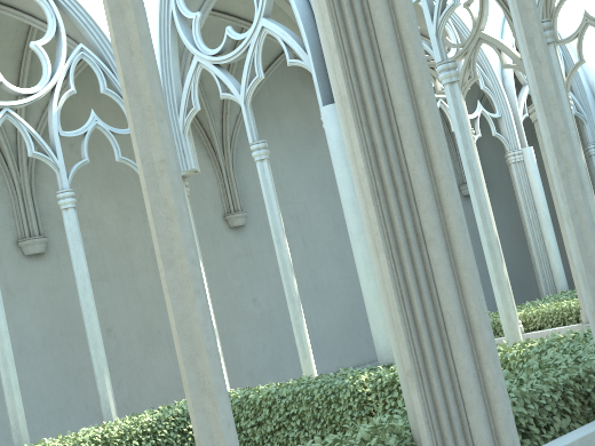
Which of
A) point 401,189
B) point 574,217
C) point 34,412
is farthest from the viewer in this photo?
point 34,412

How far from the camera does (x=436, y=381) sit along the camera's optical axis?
5396 millimetres

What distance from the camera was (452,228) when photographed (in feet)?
18.0

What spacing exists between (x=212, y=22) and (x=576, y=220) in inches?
554

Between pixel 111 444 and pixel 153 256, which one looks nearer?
pixel 111 444

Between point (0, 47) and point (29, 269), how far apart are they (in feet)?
12.6

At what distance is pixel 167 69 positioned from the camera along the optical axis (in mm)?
14610

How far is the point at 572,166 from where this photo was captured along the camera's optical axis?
22.3 ft

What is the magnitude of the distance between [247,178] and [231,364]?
13.1ft

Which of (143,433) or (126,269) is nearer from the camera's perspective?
(143,433)

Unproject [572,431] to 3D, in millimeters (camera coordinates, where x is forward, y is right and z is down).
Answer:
(6417, 1757, 1333)

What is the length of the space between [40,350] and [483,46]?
11.5m

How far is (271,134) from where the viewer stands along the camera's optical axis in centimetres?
2255

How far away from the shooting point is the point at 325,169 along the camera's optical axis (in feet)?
76.8

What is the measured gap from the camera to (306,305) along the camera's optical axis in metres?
22.1

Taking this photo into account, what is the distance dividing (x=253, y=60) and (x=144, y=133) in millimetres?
8966

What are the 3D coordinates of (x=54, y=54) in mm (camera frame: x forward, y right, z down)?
(18067, -4255, -2969)

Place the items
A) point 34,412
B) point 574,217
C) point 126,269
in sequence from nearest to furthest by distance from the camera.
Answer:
point 574,217 → point 34,412 → point 126,269

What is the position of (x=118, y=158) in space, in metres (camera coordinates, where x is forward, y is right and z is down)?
(14.71, -2.55, -0.93)

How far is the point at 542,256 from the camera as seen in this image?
69.0ft

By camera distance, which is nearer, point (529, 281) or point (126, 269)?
point (126, 269)

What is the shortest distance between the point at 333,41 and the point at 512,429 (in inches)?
91.0

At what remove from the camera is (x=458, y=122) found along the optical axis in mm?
11047
